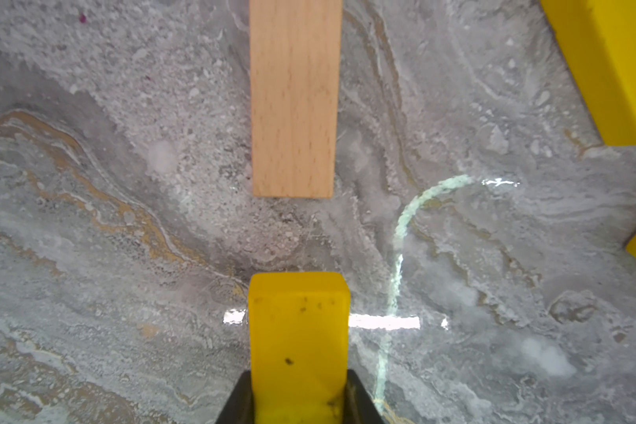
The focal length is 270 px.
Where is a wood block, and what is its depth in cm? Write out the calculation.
Location: (295, 28)
Endpoints: (251, 99), (337, 99)
Apparent span = 337 - 251 = 86 px
True span ≈ 2.8 cm
Distance from the camera = focal length × true span / apparent span = 270 × 2.8 / 86 = 8.8 cm
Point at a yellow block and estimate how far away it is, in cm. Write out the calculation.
Location: (298, 302)
Endpoints: (251, 372), (346, 372)
Apparent span = 346 - 251 = 95 px
True span ≈ 2.8 cm
Distance from the camera = focal length × true span / apparent span = 270 × 2.8 / 95 = 8.0 cm
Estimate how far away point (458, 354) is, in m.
0.128
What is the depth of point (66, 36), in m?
0.097
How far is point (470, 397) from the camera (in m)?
0.134
